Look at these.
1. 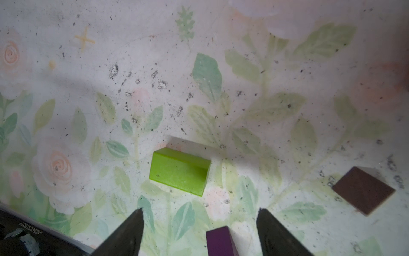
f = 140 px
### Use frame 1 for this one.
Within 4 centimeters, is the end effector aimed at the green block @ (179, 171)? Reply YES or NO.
YES

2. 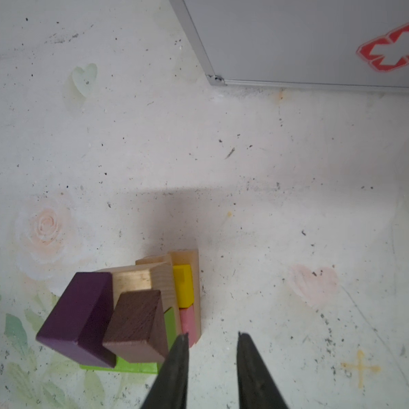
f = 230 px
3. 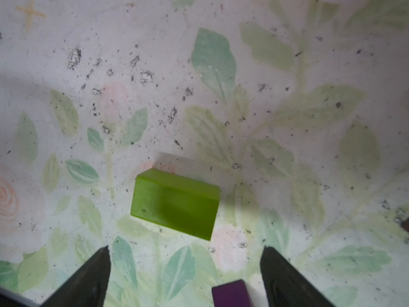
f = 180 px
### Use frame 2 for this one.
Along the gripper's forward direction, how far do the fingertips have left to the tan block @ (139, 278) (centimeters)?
About 5.1 centimeters along the axis.

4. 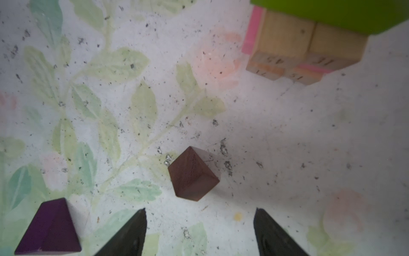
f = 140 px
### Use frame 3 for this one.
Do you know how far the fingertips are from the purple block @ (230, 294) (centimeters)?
8.8 centimeters away.

